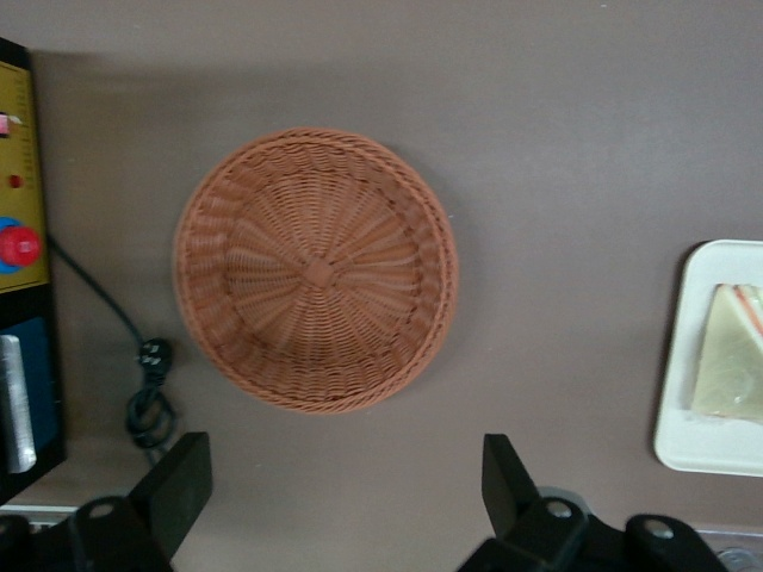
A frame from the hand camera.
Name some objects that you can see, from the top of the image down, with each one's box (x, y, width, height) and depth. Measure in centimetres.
black yellow control box: [0, 38, 64, 466], 50.0 cm
round wicker basket: [174, 129, 284, 285], 50.7 cm
black power cord: [48, 235, 128, 230], 57.2 cm
white rectangular plate: [655, 240, 108, 237], 52.5 cm
sandwich: [691, 284, 72, 138], 50.5 cm

